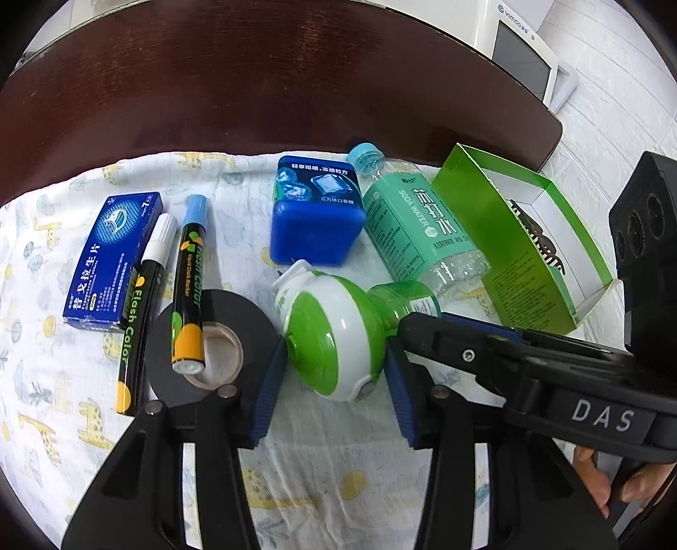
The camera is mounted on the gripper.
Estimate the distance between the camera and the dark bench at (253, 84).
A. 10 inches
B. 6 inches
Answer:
B. 6 inches
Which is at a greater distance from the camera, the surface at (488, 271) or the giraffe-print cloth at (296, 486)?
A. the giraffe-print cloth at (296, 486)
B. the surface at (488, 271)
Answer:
B. the surface at (488, 271)
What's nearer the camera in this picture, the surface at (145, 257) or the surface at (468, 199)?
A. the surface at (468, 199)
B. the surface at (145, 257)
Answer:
B. the surface at (145, 257)
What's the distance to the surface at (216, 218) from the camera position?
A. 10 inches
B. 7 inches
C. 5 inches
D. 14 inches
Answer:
B. 7 inches
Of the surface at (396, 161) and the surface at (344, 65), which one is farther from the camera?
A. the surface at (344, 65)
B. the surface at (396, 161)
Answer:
B. the surface at (396, 161)
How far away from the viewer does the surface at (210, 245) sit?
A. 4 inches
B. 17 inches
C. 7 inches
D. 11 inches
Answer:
C. 7 inches
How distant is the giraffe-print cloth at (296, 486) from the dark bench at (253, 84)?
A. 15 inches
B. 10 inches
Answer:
B. 10 inches
